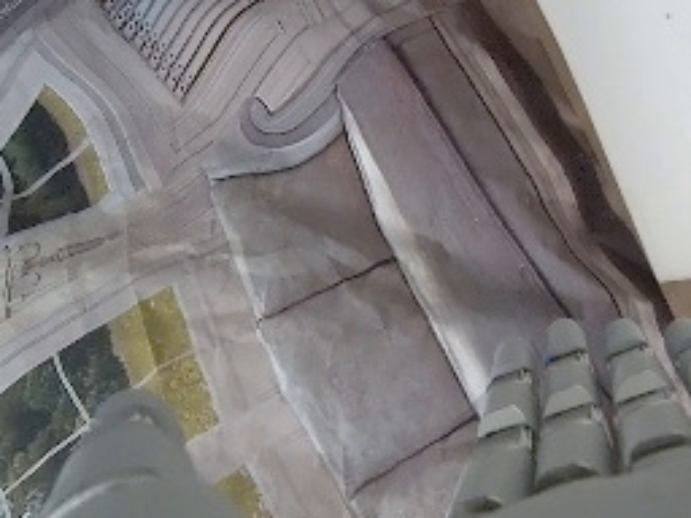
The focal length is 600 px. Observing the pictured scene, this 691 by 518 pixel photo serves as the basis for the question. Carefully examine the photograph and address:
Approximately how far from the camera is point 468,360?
0.571m

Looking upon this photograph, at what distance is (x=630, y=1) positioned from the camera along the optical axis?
0.313 meters

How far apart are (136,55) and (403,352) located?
0.479 m

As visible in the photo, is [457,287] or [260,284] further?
[260,284]

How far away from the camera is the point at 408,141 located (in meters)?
0.652

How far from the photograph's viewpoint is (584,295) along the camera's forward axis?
562mm

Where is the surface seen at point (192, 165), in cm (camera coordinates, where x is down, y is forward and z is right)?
(-9.4, 78.8, -16.4)

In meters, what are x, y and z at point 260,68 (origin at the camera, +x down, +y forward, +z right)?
(-0.190, 0.746, -0.082)

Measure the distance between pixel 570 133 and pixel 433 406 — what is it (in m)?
0.298

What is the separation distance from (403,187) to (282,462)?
284 mm

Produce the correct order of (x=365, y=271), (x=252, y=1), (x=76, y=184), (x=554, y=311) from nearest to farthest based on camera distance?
1. (x=554, y=311)
2. (x=365, y=271)
3. (x=252, y=1)
4. (x=76, y=184)

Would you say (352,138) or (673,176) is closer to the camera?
(673,176)

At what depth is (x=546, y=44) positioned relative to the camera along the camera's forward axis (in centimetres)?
64.2

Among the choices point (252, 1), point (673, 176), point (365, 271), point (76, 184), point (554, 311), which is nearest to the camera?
point (673, 176)

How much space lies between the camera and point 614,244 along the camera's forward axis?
22.80 inches

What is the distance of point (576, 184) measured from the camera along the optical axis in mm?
594

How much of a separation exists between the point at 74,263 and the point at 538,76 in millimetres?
530

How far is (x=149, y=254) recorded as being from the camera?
0.715 m

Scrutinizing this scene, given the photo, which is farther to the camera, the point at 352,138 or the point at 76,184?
the point at 76,184

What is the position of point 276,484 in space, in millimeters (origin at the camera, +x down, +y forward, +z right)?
(196, 581, -61)

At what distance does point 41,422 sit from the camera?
67.9 cm

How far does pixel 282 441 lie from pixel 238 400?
53 millimetres

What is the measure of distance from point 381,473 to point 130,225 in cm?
39.0
